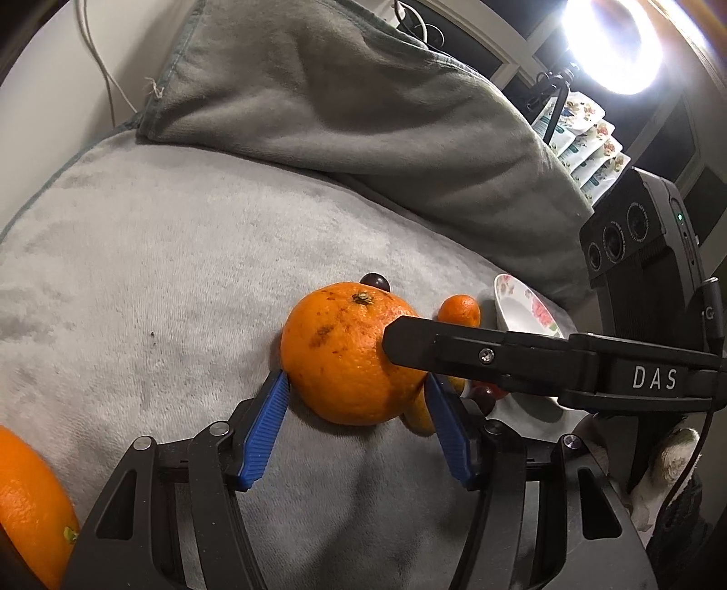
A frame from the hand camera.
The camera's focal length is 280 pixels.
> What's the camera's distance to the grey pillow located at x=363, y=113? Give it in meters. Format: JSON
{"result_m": 0.232}
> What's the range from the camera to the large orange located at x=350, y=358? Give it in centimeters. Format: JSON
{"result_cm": 10.6}
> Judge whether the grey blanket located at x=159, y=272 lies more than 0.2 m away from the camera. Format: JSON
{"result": false}
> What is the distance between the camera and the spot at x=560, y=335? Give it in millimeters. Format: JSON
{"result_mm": 308}
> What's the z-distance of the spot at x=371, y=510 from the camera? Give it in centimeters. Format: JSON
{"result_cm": 10.5}
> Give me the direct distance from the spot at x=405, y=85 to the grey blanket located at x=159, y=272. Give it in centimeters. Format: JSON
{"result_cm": 25.5}
